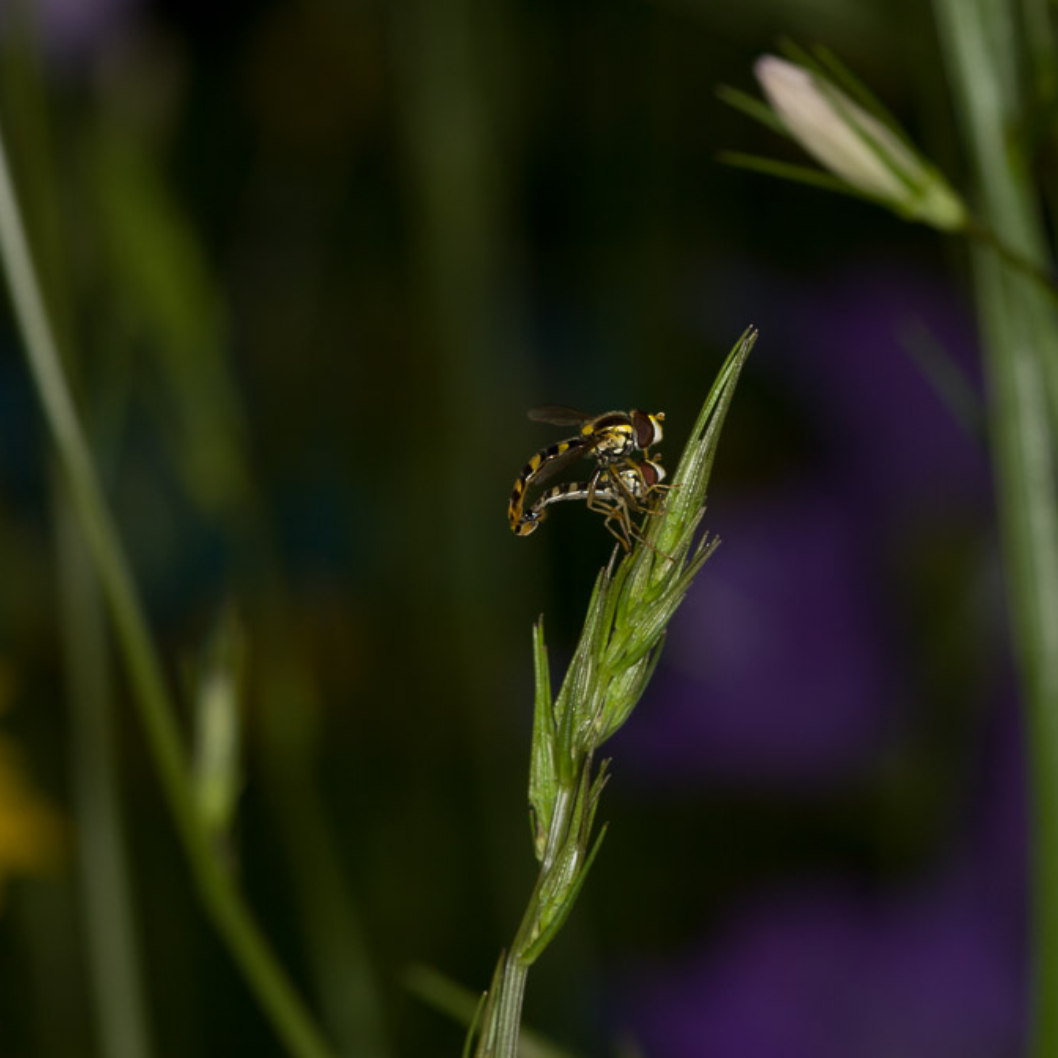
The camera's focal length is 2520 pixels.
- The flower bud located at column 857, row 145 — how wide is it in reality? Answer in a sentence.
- The flower bud located at column 857, row 145 is roughly 0.4 cm across.
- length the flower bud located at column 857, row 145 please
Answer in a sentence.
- In the real world, the longest dimension of the flower bud located at column 857, row 145 is about 1.5 cm.
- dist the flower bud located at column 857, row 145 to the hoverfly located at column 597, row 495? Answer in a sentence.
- The actual distance between the flower bud located at column 857, row 145 and the hoverfly located at column 597, row 495 is close to 2.5 cm.
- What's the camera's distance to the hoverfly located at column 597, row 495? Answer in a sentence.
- The photo places the hoverfly located at column 597, row 495 at a depth of 14.1 cm.
